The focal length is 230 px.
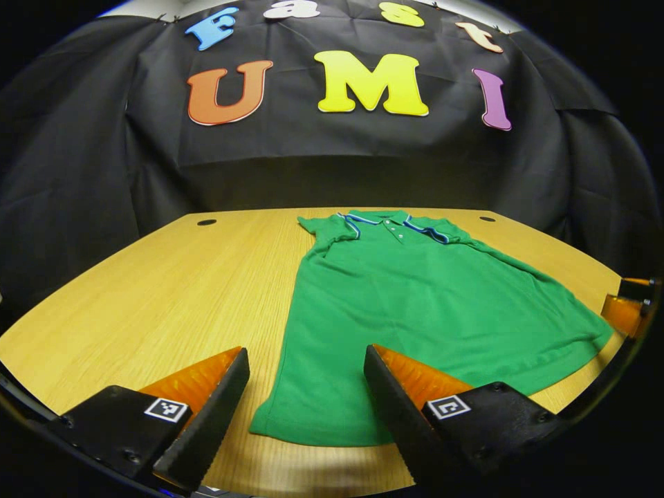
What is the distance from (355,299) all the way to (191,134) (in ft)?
2.356

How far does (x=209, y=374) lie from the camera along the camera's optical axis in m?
0.090

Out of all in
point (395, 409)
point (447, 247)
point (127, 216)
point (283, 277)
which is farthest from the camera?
point (127, 216)

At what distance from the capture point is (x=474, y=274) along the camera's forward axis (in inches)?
10.89

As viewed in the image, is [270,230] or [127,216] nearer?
[270,230]

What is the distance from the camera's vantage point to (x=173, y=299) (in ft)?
0.718

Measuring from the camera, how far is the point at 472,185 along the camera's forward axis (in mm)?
638

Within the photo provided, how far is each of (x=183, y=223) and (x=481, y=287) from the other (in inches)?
27.09

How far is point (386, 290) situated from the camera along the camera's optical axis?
25.6 centimetres

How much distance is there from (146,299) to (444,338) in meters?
0.349

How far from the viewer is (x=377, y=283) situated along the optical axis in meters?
0.271

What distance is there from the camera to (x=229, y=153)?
1.824ft

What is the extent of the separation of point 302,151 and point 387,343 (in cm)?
58.9

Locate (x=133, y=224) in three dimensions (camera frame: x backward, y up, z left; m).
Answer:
(-0.540, 0.104, 0.685)

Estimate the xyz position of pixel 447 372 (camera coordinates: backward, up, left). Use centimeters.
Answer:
(-14.0, -11.5, -9.9)

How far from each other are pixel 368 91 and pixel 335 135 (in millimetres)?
211

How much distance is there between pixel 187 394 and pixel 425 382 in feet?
0.402

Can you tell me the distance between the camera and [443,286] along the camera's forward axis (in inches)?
10.13

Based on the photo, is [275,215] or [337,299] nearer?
[337,299]

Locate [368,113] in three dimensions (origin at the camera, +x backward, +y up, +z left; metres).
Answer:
(-0.540, 0.454, -0.119)

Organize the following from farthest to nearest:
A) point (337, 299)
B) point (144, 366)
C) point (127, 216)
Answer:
point (127, 216)
point (337, 299)
point (144, 366)

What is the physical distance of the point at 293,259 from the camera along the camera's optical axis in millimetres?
331

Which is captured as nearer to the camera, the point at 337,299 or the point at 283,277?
the point at 337,299
